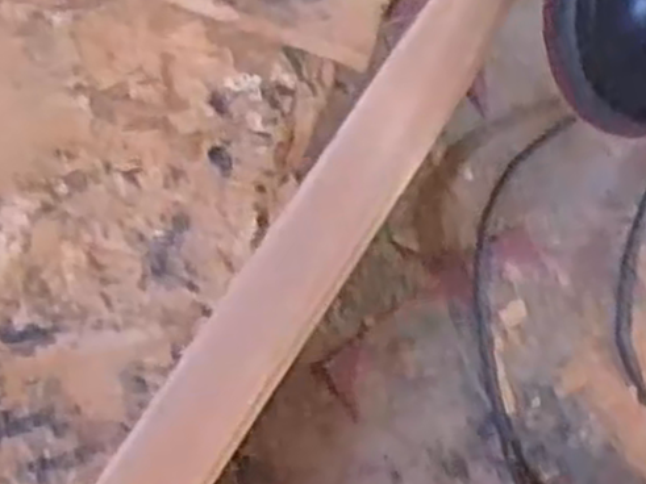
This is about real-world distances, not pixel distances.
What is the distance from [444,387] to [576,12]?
11.88 inches

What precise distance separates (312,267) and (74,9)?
152mm

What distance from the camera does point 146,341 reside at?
0.449m

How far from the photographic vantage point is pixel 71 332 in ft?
1.482

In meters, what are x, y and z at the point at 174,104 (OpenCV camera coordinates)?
(-0.063, -0.058, 0.443)

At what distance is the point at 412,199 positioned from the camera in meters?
0.601

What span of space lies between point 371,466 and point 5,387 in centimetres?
24.8

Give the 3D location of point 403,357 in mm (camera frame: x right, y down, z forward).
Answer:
(47, 68, 612)

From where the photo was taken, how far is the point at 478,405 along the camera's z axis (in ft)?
2.007

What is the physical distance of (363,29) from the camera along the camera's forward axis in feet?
1.404

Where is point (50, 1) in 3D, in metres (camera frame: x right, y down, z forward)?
(-0.115, -0.101, 0.438)

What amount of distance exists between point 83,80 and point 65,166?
0.037 meters

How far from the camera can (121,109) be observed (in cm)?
44.3

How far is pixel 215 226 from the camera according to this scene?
445 millimetres

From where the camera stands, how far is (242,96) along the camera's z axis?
441 millimetres

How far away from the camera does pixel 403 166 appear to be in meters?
0.389
